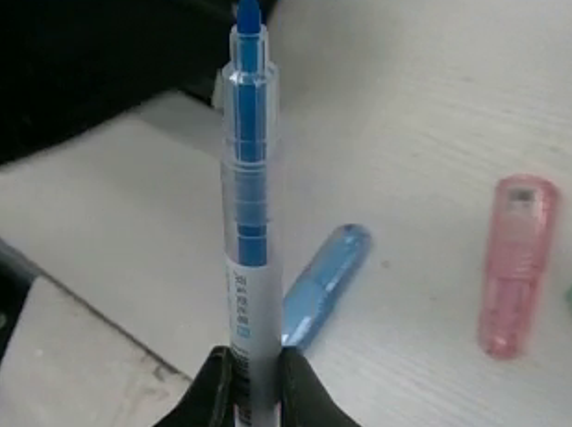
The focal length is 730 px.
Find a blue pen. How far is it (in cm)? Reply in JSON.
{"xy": [248, 76], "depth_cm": 10.2}
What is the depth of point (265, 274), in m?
0.125
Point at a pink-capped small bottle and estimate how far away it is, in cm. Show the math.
Pixel: (521, 219)
Edges: (502, 356), (530, 176)
Size in the image = sqrt((530 - 502)^2 + (356 - 176)^2) = 182 px
True size ≈ 8.5 cm
Depth = focal length * true size / size in the image = 730 * 8.5 / 182 = 34.1 cm
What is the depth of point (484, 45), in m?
0.373
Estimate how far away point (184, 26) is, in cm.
19.8
